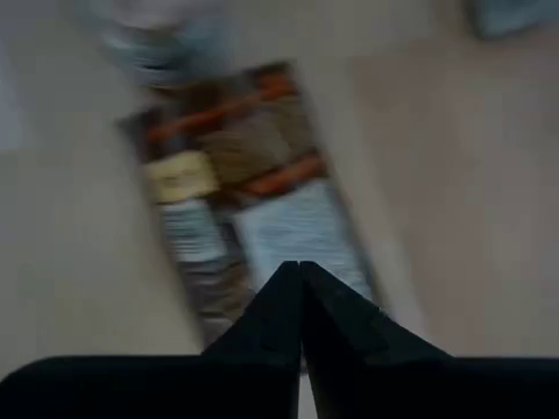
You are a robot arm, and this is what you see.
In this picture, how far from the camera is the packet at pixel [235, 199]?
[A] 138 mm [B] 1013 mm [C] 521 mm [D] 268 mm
[A]
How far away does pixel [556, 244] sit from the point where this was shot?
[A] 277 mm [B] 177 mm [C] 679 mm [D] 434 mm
[B]
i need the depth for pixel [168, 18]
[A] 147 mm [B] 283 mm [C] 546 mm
[A]
